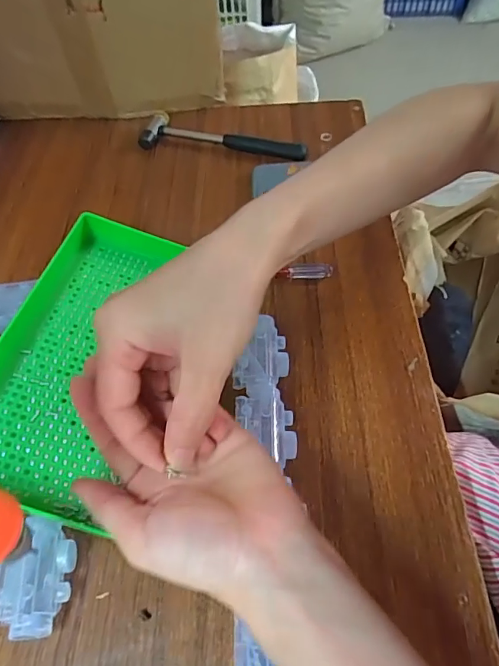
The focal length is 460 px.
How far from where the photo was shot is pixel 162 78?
0.581 meters

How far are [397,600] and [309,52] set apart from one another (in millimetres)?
1974

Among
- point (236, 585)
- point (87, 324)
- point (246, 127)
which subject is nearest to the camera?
point (236, 585)

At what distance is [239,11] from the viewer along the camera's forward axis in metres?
1.692

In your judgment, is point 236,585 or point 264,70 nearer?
point 236,585

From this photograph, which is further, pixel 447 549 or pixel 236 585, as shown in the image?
pixel 447 549

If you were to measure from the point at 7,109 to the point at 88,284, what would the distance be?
0.380 m

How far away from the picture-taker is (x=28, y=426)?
0.337 metres

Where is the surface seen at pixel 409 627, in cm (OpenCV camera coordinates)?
(9.7, 17.9, 27.9)

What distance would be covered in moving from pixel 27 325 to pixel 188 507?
23.3cm

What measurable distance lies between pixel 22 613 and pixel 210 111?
57.8cm

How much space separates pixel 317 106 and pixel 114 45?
0.261m

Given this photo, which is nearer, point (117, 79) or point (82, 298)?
point (82, 298)

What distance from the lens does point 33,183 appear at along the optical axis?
0.538 m

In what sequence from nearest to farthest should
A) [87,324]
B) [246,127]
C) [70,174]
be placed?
[87,324] < [70,174] < [246,127]

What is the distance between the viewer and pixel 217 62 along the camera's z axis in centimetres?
57.2

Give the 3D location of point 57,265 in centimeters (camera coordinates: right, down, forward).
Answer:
(-17.1, -6.0, 40.8)

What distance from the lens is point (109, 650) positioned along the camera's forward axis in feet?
0.936

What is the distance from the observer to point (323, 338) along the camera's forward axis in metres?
0.410

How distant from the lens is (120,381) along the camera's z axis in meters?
0.217

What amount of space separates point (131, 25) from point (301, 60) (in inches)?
59.52

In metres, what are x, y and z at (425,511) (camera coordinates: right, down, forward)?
(0.123, 0.125, 0.320)

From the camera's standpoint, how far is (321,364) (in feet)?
1.290
